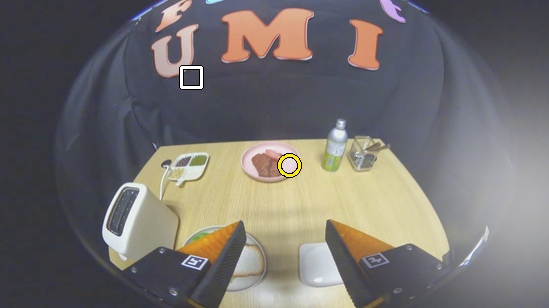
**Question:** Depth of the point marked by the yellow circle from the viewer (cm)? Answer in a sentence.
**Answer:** The camera is separated from the point marked by the yellow circle by 53.7cm.

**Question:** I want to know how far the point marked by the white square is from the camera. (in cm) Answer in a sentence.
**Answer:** The camera is separated from the point marked by the white square by 59.7cm.

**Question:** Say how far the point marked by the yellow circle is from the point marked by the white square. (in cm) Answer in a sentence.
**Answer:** A string stretched from the point marked by the yellow circle to the point marked by the white square would measure 64.6cm.

